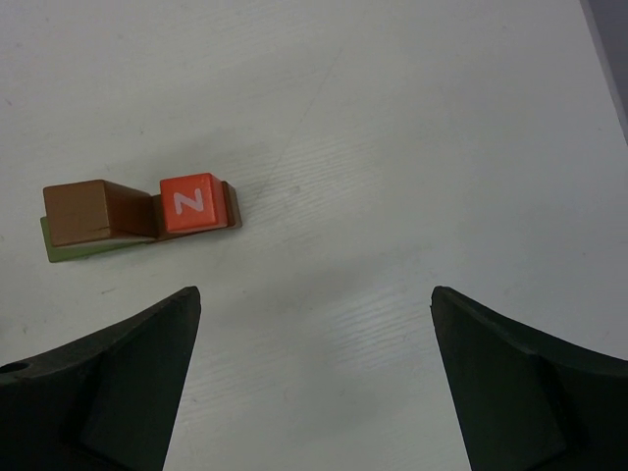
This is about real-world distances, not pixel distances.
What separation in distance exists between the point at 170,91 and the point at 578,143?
0.295 meters

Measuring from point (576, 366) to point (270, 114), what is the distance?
0.242 m

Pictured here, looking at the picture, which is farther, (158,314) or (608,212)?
(608,212)

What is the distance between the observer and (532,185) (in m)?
0.279

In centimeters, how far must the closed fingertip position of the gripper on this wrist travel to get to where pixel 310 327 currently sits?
13.0

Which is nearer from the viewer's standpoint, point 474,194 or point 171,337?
point 171,337

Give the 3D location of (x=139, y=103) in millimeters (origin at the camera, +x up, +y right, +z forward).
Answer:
(95, -125, 263)

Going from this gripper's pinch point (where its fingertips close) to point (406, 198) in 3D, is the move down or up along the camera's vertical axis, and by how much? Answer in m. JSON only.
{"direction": "up", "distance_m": 0.048}

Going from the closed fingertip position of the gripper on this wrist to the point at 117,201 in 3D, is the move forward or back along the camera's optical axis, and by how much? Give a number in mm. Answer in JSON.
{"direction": "forward", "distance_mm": 41}

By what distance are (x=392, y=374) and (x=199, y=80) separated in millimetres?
246

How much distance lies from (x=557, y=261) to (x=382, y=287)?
0.131m

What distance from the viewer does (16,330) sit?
263mm

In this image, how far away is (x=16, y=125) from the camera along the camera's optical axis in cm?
25.9

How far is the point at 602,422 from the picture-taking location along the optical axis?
2.40 inches

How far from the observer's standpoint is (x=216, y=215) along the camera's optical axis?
212 millimetres

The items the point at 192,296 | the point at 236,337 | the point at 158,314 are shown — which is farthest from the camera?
the point at 236,337

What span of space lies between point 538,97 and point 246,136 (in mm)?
212

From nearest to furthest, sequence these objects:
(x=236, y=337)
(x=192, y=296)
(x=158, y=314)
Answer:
1. (x=158, y=314)
2. (x=192, y=296)
3. (x=236, y=337)

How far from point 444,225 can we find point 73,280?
263 millimetres

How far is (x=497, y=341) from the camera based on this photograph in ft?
0.314

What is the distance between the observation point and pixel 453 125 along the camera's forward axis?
0.275 m

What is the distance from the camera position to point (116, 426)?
0.288 feet

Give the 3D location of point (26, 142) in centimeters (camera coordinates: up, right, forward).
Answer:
(6.7, -20.2, 26.0)

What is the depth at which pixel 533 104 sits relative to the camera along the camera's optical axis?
0.278 meters

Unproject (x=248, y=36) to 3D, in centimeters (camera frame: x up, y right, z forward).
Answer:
(14.2, -5.1, 26.5)

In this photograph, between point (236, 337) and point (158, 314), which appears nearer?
point (158, 314)

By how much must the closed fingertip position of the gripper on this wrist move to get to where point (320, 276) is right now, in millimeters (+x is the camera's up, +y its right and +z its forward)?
(-6, 0, 123)
